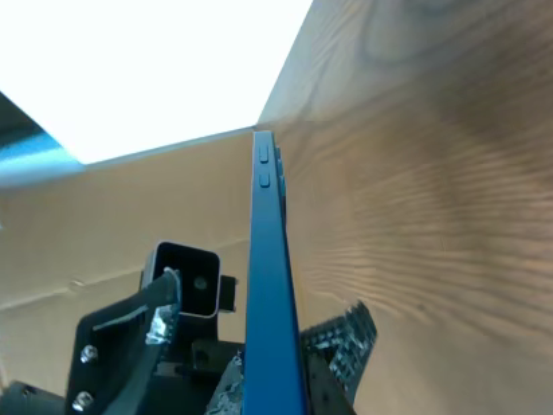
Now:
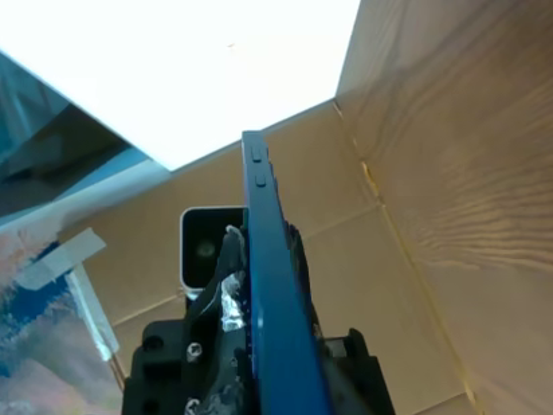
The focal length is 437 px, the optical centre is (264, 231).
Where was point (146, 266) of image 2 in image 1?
[42, 255]
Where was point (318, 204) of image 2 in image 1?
[224, 221]
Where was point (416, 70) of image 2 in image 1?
[322, 128]
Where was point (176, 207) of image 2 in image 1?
[85, 201]
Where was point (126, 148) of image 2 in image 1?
[39, 132]
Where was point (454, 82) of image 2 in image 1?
[348, 148]
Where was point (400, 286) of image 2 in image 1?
hidden
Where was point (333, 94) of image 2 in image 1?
[254, 123]
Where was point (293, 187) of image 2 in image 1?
[203, 201]
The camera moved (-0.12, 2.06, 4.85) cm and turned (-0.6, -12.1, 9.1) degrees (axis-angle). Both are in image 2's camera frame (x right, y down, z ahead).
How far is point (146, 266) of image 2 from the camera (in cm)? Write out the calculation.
Same point in image 1: (42, 255)
Lens distortion: small
With the camera's turn undone = (42, 255) rotated by (0.6, 12.1, -9.1) degrees = (154, 274)
Shift in x = 154 - 146 = 8 px, too small to triangulate
Estimated depth ≈ 85.9 cm
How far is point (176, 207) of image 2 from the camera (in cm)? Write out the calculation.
Same point in image 1: (85, 201)
Lens distortion: small
With the camera's turn undone = (85, 201) rotated by (0.6, 12.1, -9.1) degrees = (183, 218)
Shift in y = 218 - 207 = 11 px
Pixels from centre = 218 - 231 = -13 px
Depth = (focal length · move down - pixels from centre · move ahead) / shift = (437 · 2.06 - (-13) · 4.85) / 11 = (900.22 - (-63.05)) / 11 = 963.27 / 11 = 87.6 cm
